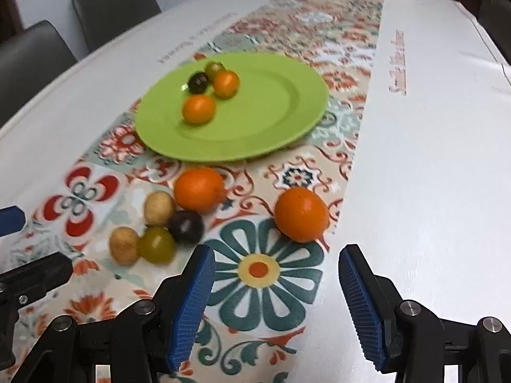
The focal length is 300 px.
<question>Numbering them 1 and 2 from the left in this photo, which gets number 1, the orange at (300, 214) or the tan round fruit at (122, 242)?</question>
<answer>the tan round fruit</answer>
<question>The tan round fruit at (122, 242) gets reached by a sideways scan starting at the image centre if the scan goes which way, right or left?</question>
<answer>left</answer>
